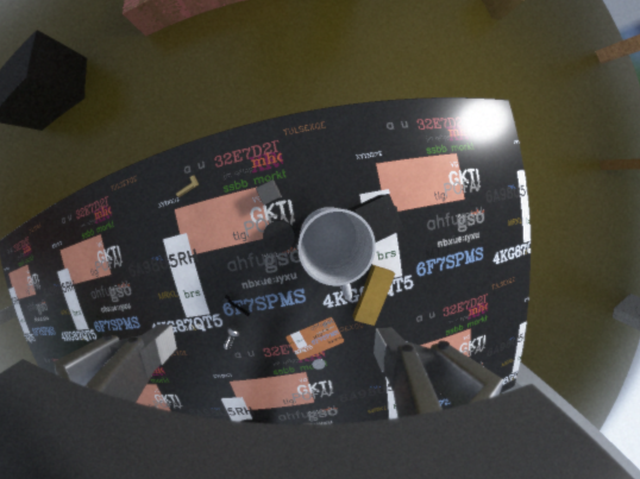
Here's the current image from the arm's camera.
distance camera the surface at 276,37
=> 103.1 centimeters.
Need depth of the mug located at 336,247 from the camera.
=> 40.8 centimeters.
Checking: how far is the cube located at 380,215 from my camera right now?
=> 35.5 centimeters.
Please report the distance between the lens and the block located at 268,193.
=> 36.8 centimeters.
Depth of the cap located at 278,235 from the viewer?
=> 38.4 centimeters.
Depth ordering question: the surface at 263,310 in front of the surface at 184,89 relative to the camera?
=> Yep.
